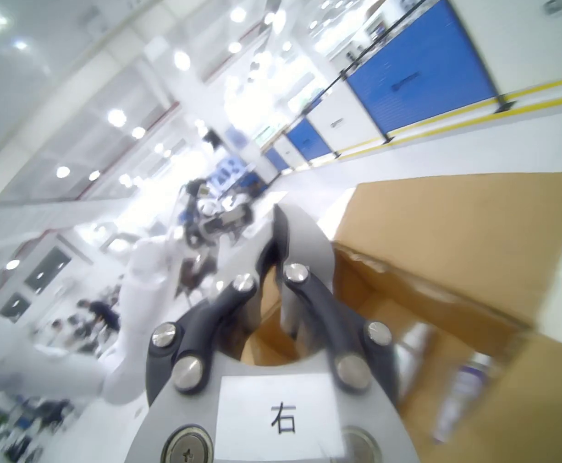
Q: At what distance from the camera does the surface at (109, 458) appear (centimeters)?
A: 207cm.
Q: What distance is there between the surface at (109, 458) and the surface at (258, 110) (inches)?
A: 279in.
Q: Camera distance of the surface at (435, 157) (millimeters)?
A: 2051mm.
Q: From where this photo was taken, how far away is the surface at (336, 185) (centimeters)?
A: 340cm.
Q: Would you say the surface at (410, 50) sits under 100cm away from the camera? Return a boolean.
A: False
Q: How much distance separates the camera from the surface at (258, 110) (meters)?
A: 6.00m.
